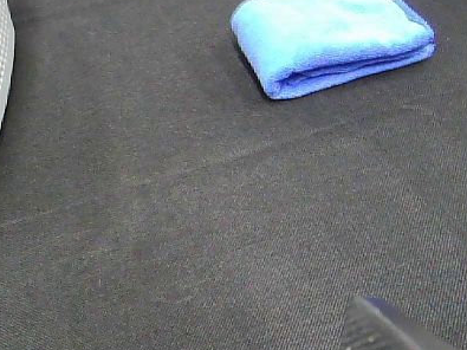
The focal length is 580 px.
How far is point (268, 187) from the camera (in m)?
0.473
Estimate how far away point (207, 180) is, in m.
0.483
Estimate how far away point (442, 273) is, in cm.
40.9
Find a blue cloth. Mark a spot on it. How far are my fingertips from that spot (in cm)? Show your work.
Where the fingertips would meet: pixel (155, 340), depth ≈ 12.1 cm
Blue cloth: pixel (306, 41), depth ≈ 50.9 cm
Ahead = object depth - fingertip depth = 50.9 - 12.1 = 38.8 cm
Right of the fingertips ≈ 13.1 cm
Down from the fingertips ≈ -15.8 cm
Straight-line distance = √(ahead² + right² + down²) = √(38.8² + 13.1² + (-15.8)²) = 43.9 cm
